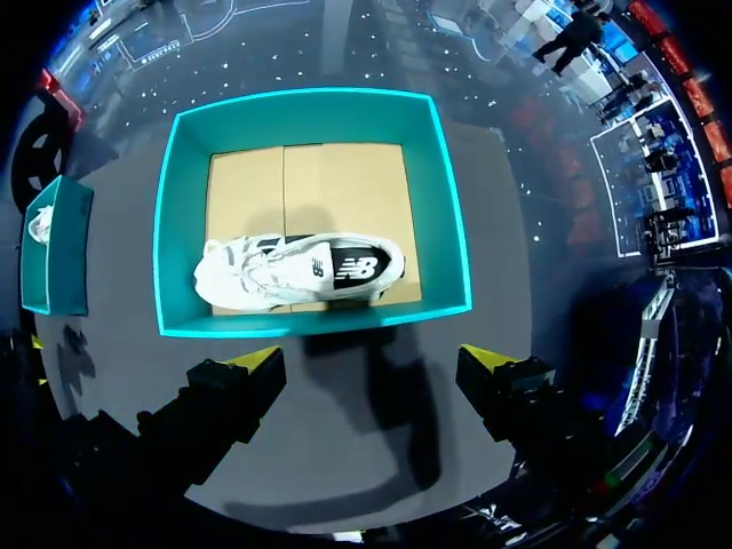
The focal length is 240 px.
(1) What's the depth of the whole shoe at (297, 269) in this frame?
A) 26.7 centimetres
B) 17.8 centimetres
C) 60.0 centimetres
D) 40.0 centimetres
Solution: A) 26.7 centimetres
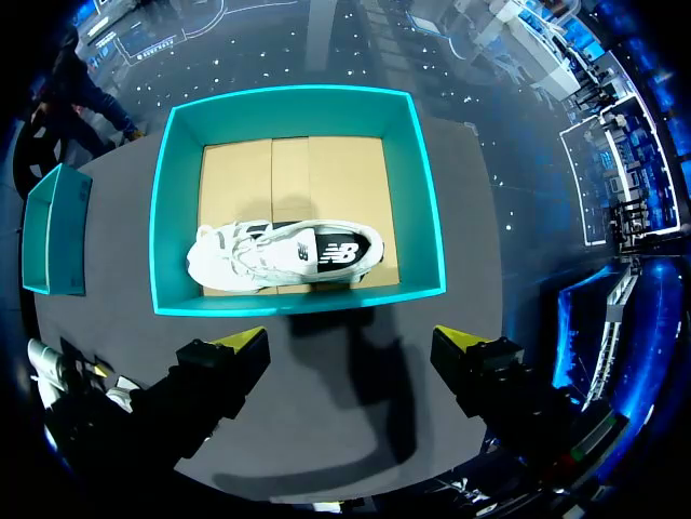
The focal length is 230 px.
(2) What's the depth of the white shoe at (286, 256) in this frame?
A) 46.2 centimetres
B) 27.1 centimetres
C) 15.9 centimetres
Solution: B) 27.1 centimetres
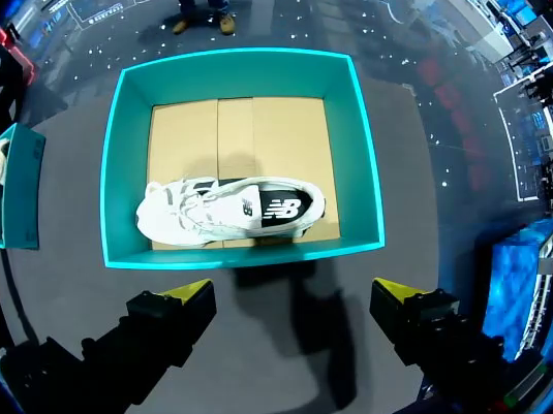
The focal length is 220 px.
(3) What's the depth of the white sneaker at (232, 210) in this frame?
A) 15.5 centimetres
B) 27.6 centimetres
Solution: B) 27.6 centimetres
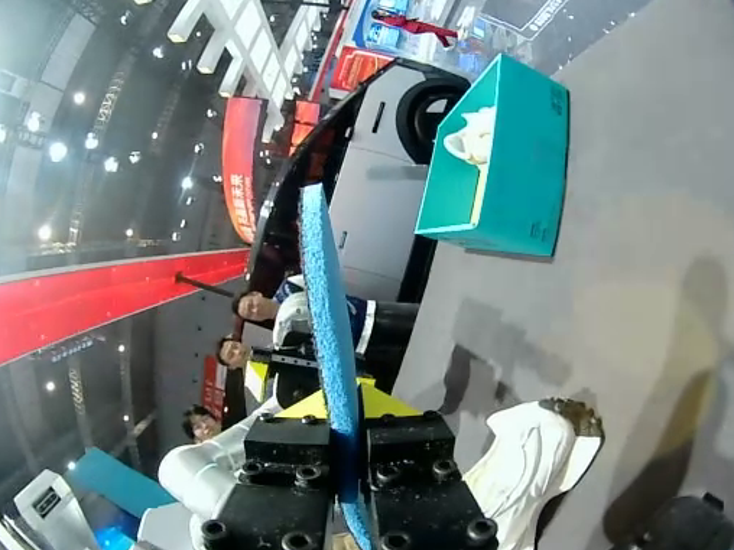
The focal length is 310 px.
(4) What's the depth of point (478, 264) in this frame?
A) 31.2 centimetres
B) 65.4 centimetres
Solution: B) 65.4 centimetres
